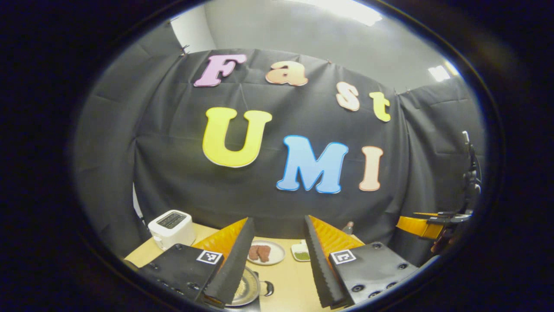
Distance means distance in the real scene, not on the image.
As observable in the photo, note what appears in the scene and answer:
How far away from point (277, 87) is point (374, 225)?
4.471 ft

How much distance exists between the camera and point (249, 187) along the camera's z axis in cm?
70.7

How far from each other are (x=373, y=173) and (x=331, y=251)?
92.8 cm

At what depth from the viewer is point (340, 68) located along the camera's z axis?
0.838 m

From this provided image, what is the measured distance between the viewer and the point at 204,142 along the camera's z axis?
2.210 ft

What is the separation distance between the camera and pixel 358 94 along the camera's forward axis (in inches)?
32.65

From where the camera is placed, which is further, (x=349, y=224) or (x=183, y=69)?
(x=183, y=69)

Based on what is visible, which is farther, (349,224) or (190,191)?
(190,191)

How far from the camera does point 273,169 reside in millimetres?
719

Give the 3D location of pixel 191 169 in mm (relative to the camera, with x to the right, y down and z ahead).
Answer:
(-476, 77, 669)

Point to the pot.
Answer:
(245, 289)

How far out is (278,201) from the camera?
72.1cm

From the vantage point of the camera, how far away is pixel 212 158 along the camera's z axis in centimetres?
67.7

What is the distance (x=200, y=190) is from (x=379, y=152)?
1.197 m

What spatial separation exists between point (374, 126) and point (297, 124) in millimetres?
608

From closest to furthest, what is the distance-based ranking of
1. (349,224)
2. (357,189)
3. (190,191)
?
(349,224)
(190,191)
(357,189)

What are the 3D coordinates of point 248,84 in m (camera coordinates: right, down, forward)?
(-0.179, -0.520, 0.745)

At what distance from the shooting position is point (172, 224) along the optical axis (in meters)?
0.419
